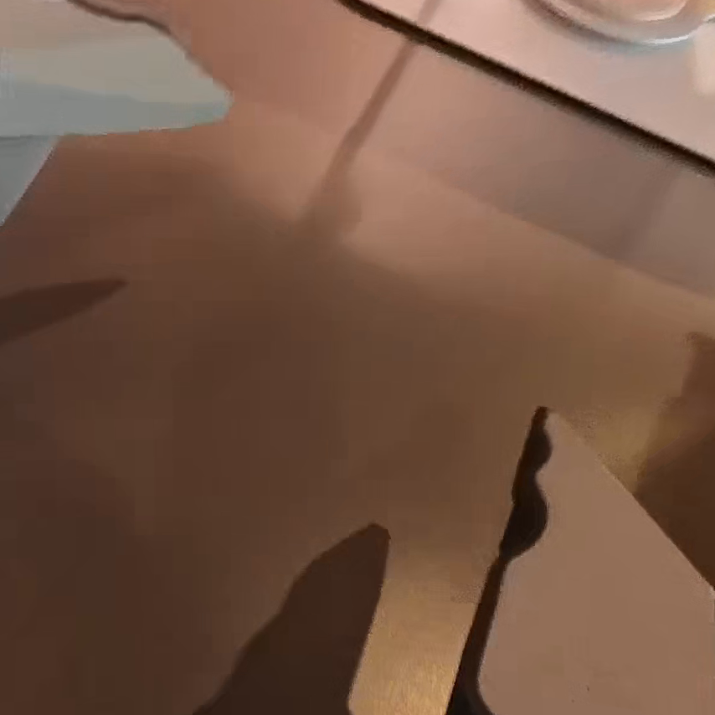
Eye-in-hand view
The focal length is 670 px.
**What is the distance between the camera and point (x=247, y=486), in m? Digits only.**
0.179

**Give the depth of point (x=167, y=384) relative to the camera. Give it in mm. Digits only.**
190

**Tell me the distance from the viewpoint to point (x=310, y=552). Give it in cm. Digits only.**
17.3

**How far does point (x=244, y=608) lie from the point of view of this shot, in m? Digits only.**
0.159

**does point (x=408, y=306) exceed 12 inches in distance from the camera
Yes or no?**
no

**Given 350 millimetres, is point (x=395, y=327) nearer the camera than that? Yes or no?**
yes

